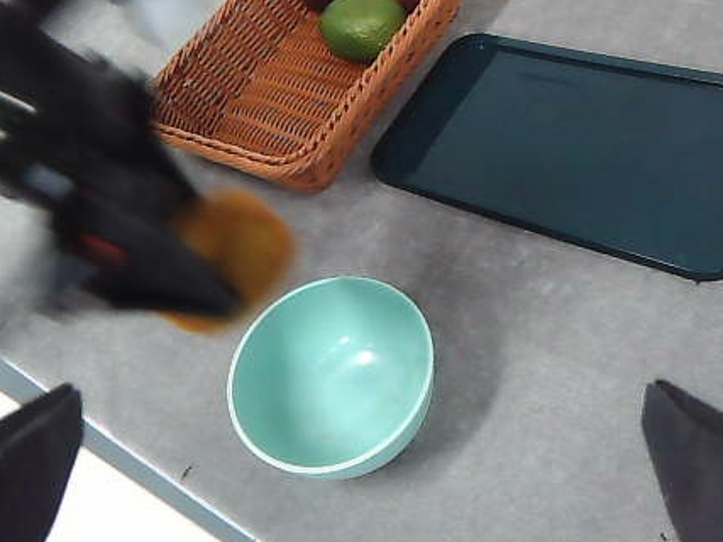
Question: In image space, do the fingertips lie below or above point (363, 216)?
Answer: Below.

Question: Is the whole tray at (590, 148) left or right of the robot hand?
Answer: Right.

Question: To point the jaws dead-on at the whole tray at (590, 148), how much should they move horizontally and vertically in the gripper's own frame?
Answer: Right: 157 millimetres / down: 71 millimetres.

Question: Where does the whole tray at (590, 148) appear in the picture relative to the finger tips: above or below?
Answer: Above.

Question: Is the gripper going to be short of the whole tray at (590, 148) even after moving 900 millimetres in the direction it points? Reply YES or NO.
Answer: NO.

